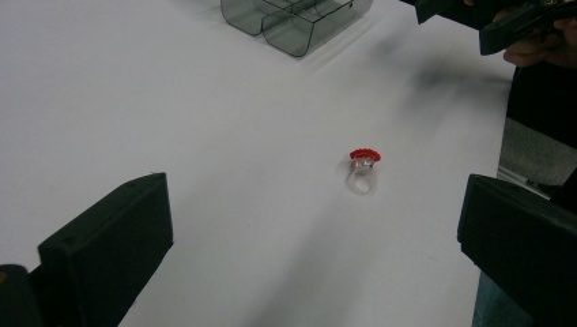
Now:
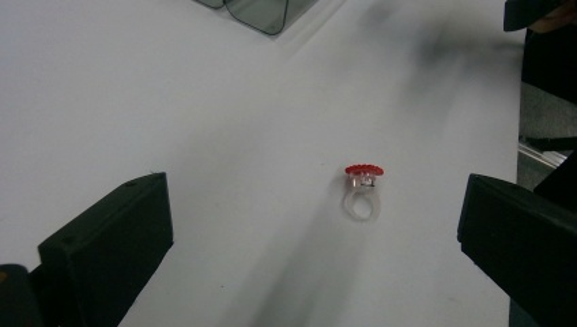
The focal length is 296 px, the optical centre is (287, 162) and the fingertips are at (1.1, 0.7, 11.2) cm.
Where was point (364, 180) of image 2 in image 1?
[364, 161]
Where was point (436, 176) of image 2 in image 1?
[427, 168]
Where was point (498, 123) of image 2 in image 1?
[485, 135]
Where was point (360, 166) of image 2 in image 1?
[361, 150]
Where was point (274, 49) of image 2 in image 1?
[297, 68]
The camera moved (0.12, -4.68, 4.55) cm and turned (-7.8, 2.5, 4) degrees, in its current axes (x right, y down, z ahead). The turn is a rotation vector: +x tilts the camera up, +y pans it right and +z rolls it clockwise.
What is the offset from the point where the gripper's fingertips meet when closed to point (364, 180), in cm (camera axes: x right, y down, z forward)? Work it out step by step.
Same point in image 1: (364, 161)
Lens distortion: small
Corrected for the turn = (364, 161) rotated by (7.8, -2.5, -4) degrees = (349, 116)
Parallax in y = 116 - 180 = -64 px
Pixels from centre = 116 - 162 = -46 px
Depth = (focal length · move down - pixels from centre · move ahead) / parallax = (296 · (-4.68) - (-46) · 4.55) / (-64) = (-1385.28 - (-209.3)) / (-64) = -1175.98 / (-64) = 18.4 cm
Right of the camera = (x - centre x) · depth / focal length = (364 - 287) · 18.4 / 296 = 4.8 cm
Down from the camera = (y - centre y) · depth / focal length = (180 - 162) · 18.4 / 296 = 1.1 cm
Offset = (right, down, depth) - fingertips = (4.8, 1.1, 18.4) - (1.1, 0.7, 11.2) = (3.7, 0.4, 7.2) cm
Between the fingers? no
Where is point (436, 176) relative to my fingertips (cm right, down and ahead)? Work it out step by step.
Same point in image 1: (427, 168)
Lens distortion: small
Corrected for the turn = (427, 168) rotated by (7.8, -2.5, -4) degrees = (411, 119)
Parallax in y = 119 - 176 = -57 px
Pixels from centre = 119 - 162 = -43 px
Depth = (focal length · move down - pixels from centre · move ahead) / parallax = (296 · (-4.68) - (-43) · 4.55) / (-57) = (-1385.28 - (-195.65)) / (-57) = -1189.63 / (-57) = 20.9 cm
Right of the camera = (x - centre x) · depth / focal length = (436 - 287) · 20.9 / 296 = 10.5 cm
Down from the camera = (y - centre y) · depth / focal length = (176 - 162) · 20.9 / 296 = 1.0 cm
Offset = (right, down, depth) - fingertips = (10.5, 1.0, 20.9) - (1.1, 0.7, 11.2) = (9.4, 0.3, 9.7) cm
Between the fingers? no
